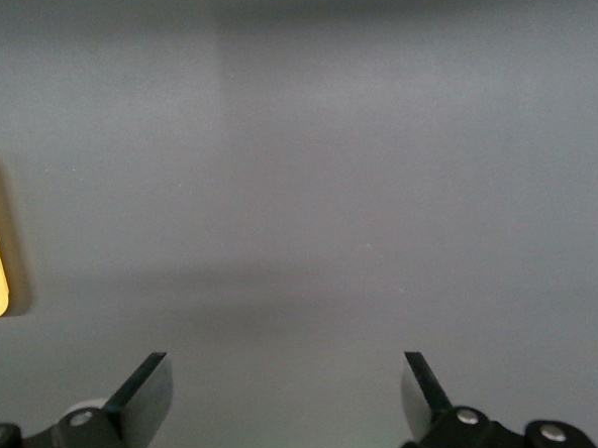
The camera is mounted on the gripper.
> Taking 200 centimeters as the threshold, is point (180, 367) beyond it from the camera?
No.
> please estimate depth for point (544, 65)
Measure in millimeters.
That's 521 millimeters.
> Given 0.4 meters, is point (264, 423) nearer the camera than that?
No.
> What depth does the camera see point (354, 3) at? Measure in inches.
Approximately 21 inches.
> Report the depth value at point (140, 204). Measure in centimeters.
Depth: 59 centimeters.
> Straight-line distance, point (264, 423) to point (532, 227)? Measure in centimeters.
Just about 53 centimeters.
